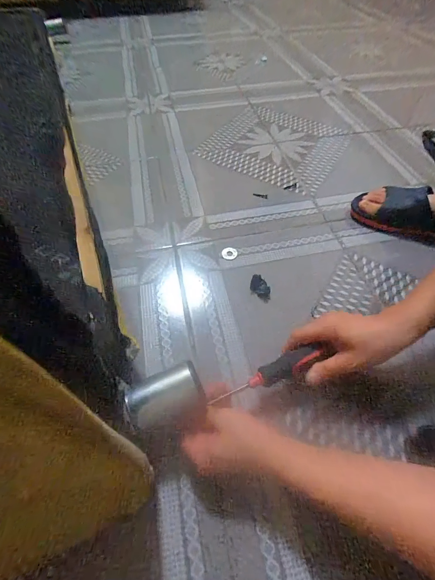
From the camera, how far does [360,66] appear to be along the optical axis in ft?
3.561

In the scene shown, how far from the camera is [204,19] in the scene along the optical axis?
4.627 feet

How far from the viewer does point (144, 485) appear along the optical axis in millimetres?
319

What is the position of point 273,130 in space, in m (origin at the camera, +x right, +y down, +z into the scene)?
(0.151, -0.434, 0.752)

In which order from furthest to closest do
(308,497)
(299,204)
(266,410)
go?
(299,204)
(266,410)
(308,497)

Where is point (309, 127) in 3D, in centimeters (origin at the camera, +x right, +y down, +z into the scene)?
(24.8, -44.1, 75.5)

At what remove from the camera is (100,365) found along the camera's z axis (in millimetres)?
355

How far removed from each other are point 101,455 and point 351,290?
42.2 centimetres

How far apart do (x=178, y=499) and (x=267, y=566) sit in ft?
0.342

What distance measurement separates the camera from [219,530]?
0.304 metres

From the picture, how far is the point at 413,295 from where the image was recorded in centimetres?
34.2

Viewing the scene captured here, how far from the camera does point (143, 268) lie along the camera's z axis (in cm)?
48.7

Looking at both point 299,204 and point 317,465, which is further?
point 299,204

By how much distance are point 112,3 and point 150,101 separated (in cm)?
79.4

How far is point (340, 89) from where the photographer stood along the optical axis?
2.762 ft

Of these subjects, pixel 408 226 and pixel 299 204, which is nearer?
pixel 408 226

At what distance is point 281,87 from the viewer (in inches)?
35.59

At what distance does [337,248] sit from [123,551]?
20.07 inches

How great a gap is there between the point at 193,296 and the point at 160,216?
200mm

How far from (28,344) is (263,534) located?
33.2 centimetres

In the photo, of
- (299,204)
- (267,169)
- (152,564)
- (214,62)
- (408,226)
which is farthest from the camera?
(214,62)

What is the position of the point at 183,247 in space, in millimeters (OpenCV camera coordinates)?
(-64, -81, 519)

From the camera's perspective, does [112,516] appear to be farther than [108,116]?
No
